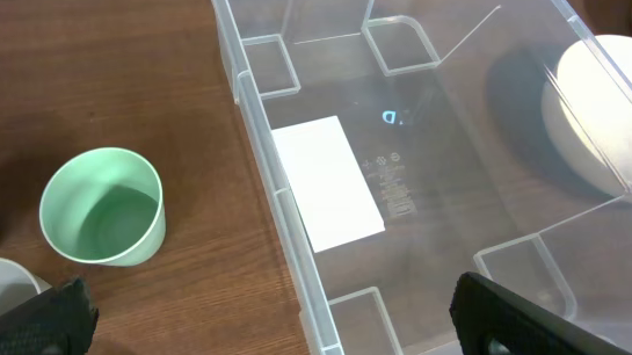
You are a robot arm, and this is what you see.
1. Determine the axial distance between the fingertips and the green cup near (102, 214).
approximately 19.1 centimeters
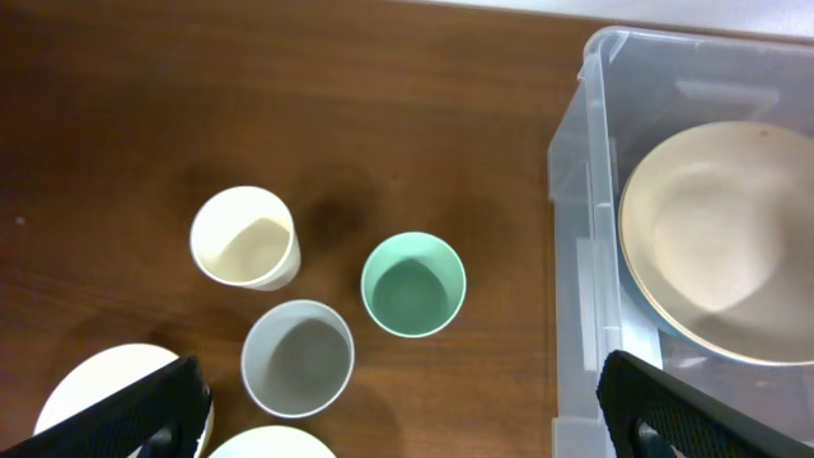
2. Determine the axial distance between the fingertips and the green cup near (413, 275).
approximately 25.4 centimeters
